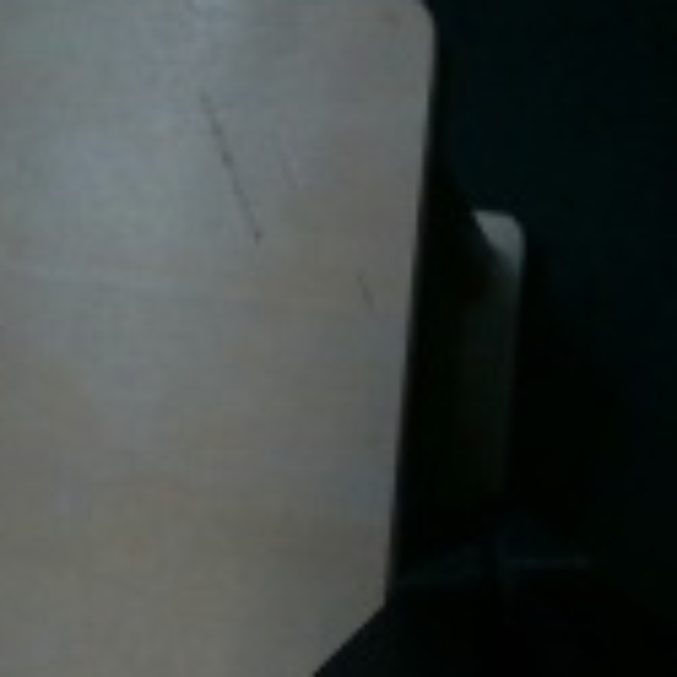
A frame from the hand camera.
- distance the surface at [658, 192] to the surface at [641, 127]: 12 mm
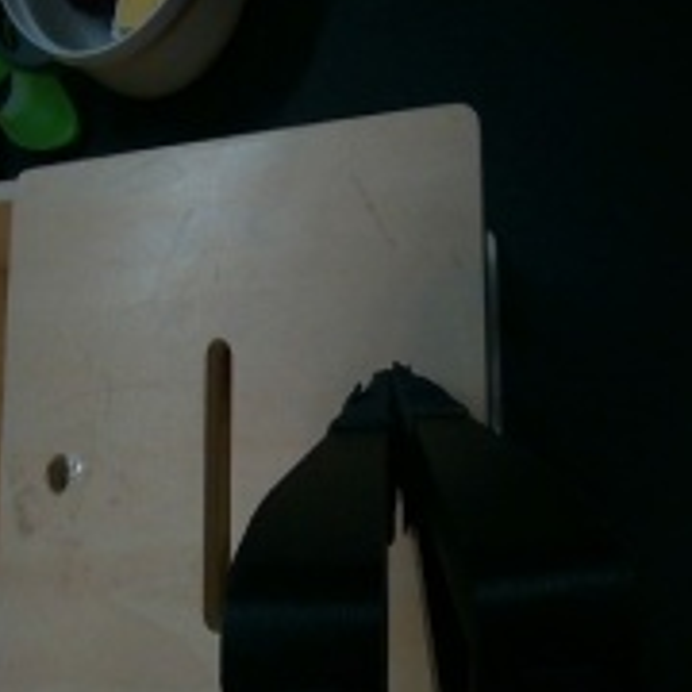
- distance the surface at [536, 524] to the surface at [536, 98]: 195 mm
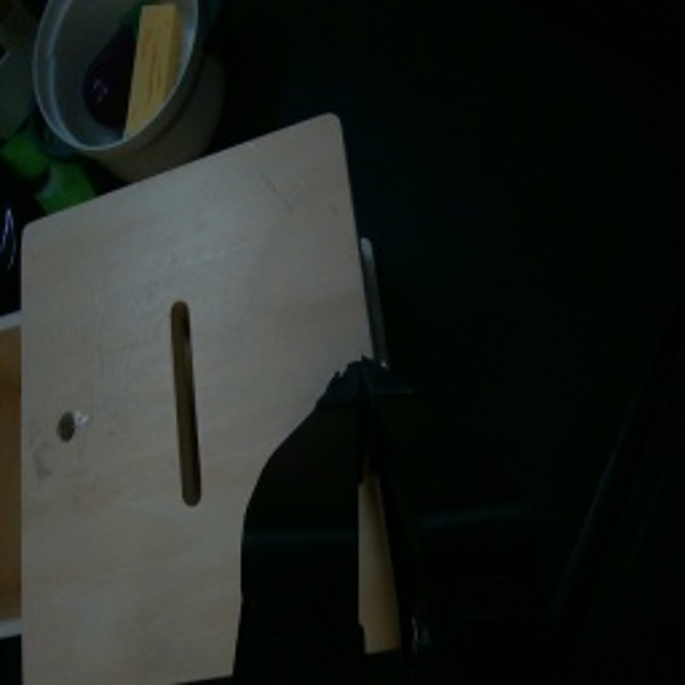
- distance the surface at [405, 247] to the surface at [405, 287]: 18 mm
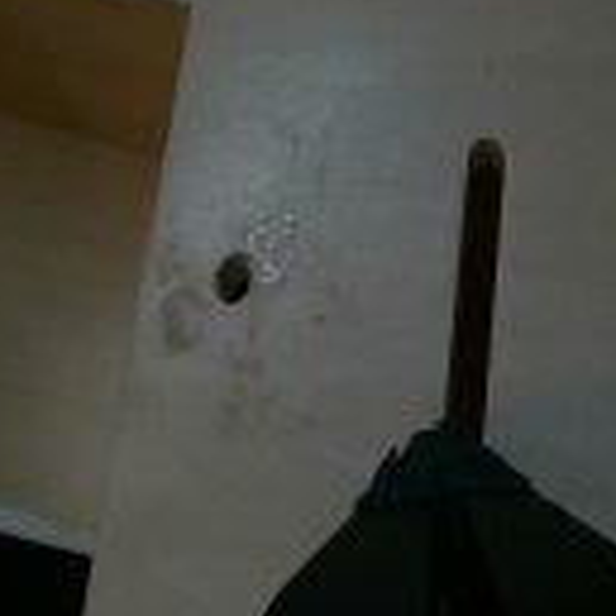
- distance the surface at [518, 308] to the surface at [236, 102]: 73 mm
